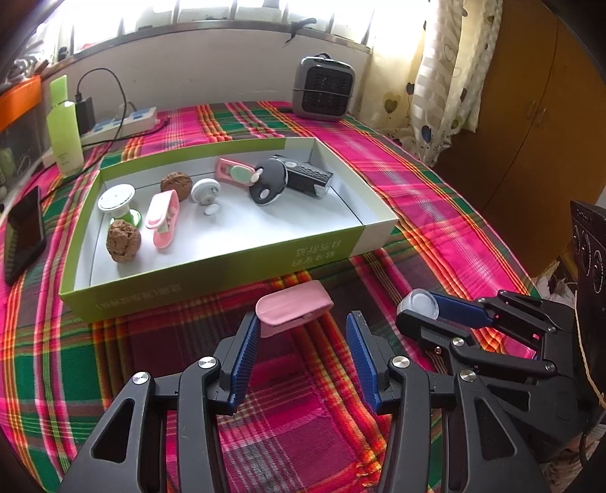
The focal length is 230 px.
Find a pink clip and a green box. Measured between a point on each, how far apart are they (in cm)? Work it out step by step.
Pink clip: pixel (294, 305), depth ≈ 12.0 cm
Green box: pixel (212, 273), depth ≈ 12.3 cm
Gap in the image plane ≈ 4.8 cm
Depth gap = 12.3 - 12.0 = 0.3 cm
Straight-line distance = √(gap in the image plane² + depth gap²) = √(4.8² + 0.3²) = 4.8 cm
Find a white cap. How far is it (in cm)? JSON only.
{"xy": [419, 303], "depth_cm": 14.4}
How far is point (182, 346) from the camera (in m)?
0.116
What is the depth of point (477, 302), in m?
0.129
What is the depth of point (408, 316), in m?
0.135
